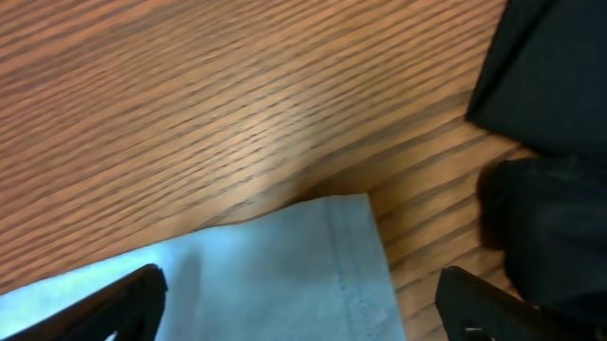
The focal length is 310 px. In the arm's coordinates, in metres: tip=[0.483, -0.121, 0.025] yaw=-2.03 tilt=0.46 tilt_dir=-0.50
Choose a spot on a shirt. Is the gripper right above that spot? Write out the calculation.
Shirt: pixel (284, 256)
Spot straight below the gripper: (299, 257)
Gap right in the picture ≈ -0.007 m
Gap up in the picture ≈ 0.000 m
Picture right, in the arm's axes = (cos(yaw), sin(yaw)) = (cos(-2.03), sin(-2.03)) = (-0.443, -0.896)
Picture up, in the arm's axes = (-sin(yaw), cos(yaw)) = (0.896, -0.443)
Move = gap right * picture right + gap up * picture up = -0.007 * (-0.443, -0.896) + 0.000 * (0.896, -0.443) = (0.003, 0.006) m
Target = tip + move = (0.483, -0.121) + (0.003, 0.006) = (0.486, -0.115) m
Distance to move = sqrt(0.003^2 + 0.006^2) = 0.007 m
Lined up (within 0.02 m)? 0.007 < 0.02, so yes
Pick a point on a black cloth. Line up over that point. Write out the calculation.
Black cloth: pixel (549, 142)
Spot straight below the gripper: (299, 257)
Gap right in the picture ≈ 0.092 m
Gap up in the picture ≈ 0.046 m
Picture right, in the arm's axes = (cos(yaw), sin(yaw)) = (cos(-2.03), sin(-2.03)) = (-0.443, -0.896)
Picture up, in the arm's axes = (-sin(yaw), cos(yaw)) = (0.896, -0.443)
Move = gap right * picture right + gap up * picture up = 0.092 * (-0.443, -0.896) + 0.046 * (0.896, -0.443) = (0.000, -0.103) m
Target = tip + move = (0.483, -0.121) + (0.000, -0.103) = (0.483, -0.224) m
Distance to move = sqrt(0.000^2 + (-0.103)^2) = 0.103 m
Lined up already (within 0.02 m)? 0.103 >= 0.02, so no
